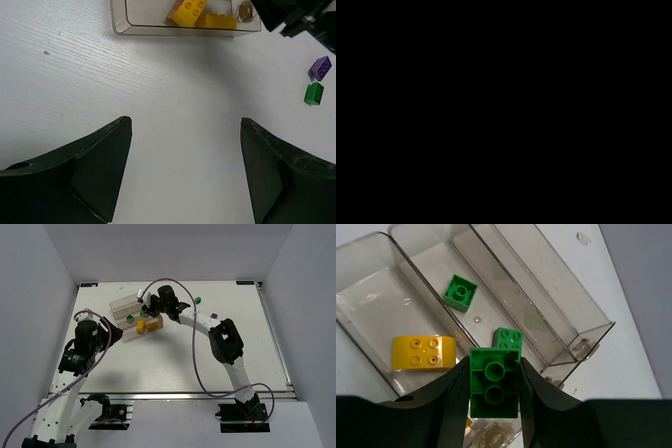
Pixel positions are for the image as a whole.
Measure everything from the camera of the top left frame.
Question: how far is the tray at (118, 30) in front of gripper along the direction its pointing
Report lengths in millimeters.
Answer: 206 mm

Question: From the jaws, how far left or right is the tray at (118, 30)? Report lengths in millimeters.
Answer: left: 103 mm

